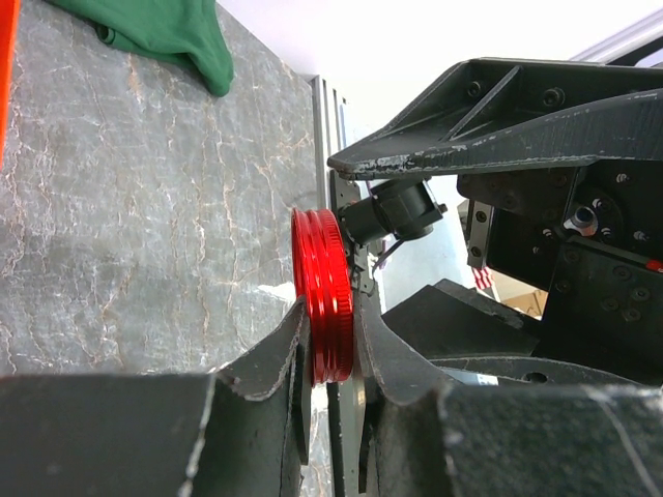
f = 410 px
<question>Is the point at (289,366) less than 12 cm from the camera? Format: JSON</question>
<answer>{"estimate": true}</answer>
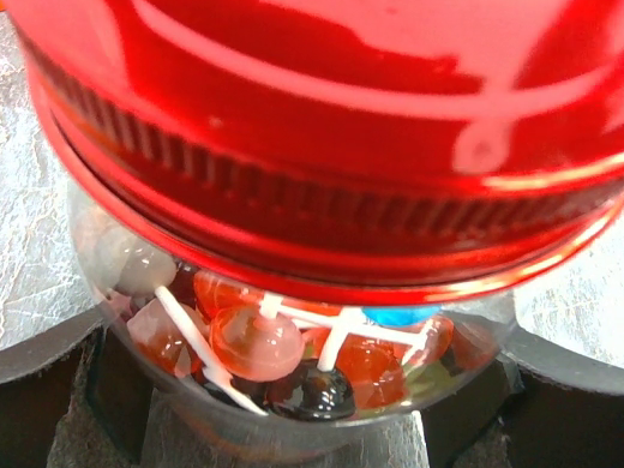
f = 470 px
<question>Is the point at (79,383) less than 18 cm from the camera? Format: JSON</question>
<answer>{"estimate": true}</answer>
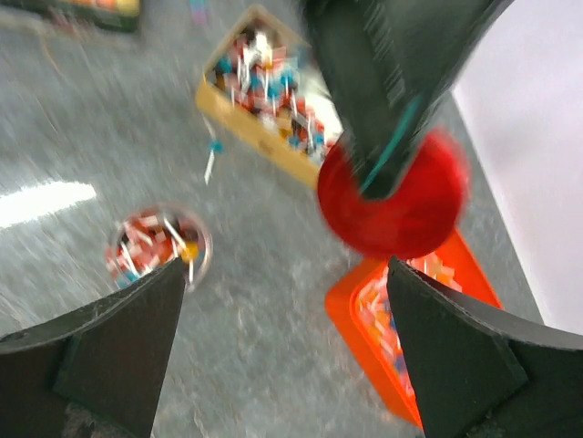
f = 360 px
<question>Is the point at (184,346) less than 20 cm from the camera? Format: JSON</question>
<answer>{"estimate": false}</answer>
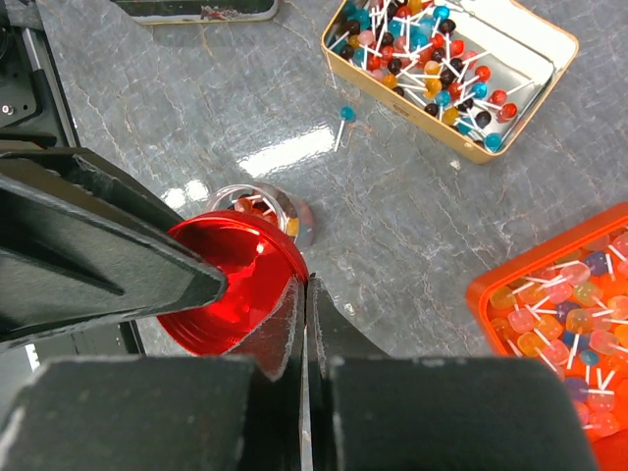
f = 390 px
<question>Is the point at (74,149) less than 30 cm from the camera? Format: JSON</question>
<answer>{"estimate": true}</answer>
